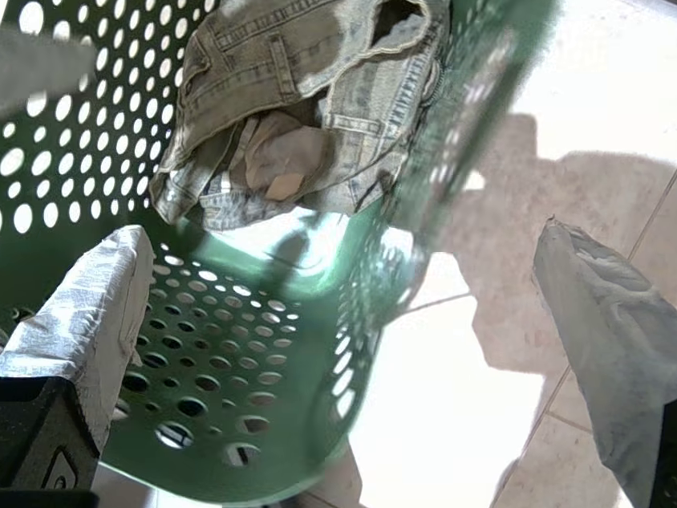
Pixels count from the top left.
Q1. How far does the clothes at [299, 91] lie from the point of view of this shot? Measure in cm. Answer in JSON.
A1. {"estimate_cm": 45.9}

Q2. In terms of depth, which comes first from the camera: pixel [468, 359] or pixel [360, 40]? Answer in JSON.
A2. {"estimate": "pixel [360, 40]"}

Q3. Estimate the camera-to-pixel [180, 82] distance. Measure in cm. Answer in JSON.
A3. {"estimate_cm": 49.4}

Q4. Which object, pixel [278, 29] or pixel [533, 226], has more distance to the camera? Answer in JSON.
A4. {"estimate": "pixel [533, 226]"}

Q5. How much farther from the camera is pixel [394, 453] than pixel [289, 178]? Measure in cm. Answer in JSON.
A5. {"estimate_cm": 9.3}

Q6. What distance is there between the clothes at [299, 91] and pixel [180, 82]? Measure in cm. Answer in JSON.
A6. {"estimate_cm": 12.6}

